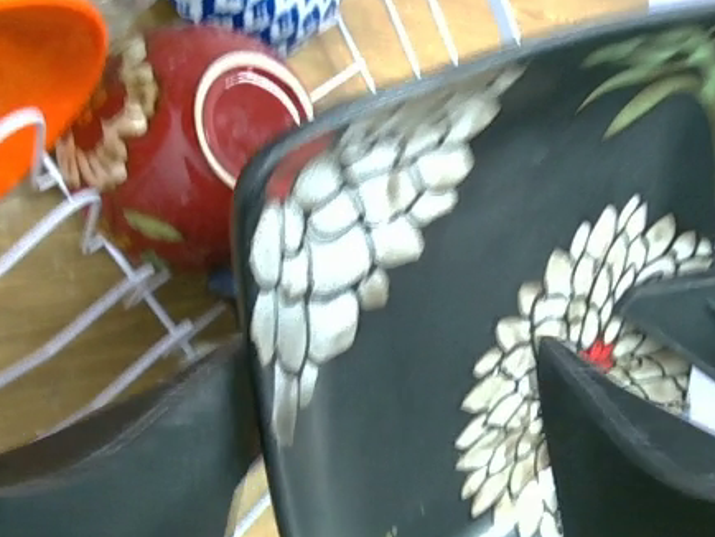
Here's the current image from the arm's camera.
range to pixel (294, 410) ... 15.0cm
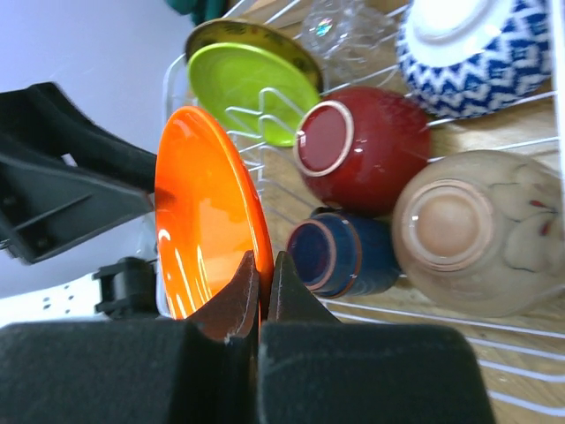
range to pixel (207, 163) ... 18.9cm
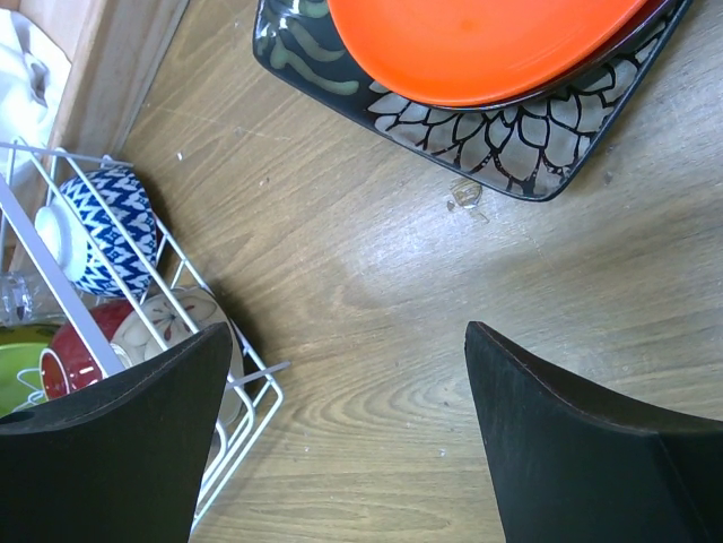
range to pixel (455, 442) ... 24.6cm
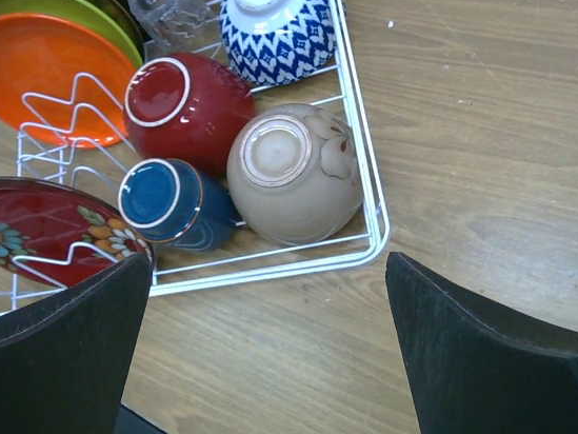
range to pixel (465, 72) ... 33.4cm
